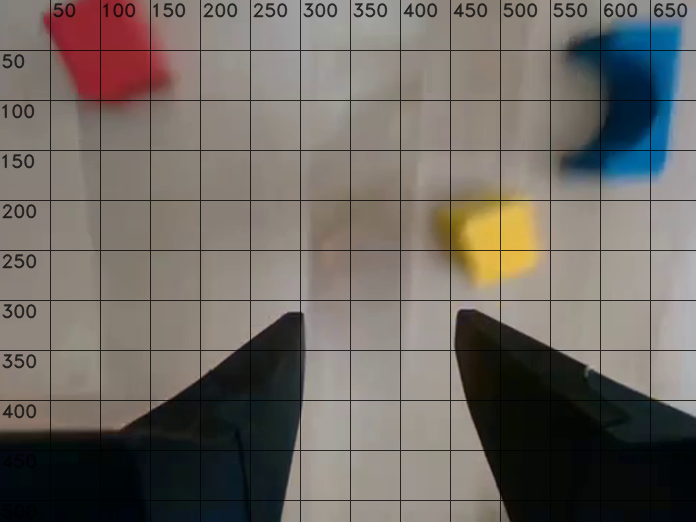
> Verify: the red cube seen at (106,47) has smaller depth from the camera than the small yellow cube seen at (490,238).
yes
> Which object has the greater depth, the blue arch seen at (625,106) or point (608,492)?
the blue arch seen at (625,106)
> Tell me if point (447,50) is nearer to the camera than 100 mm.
no
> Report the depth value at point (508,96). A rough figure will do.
216 mm
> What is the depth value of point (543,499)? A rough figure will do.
72 mm
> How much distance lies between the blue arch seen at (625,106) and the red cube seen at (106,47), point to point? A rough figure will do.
214 mm
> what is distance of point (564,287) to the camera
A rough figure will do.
244 mm
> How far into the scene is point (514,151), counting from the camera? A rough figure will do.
222 mm
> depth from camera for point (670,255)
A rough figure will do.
251 mm
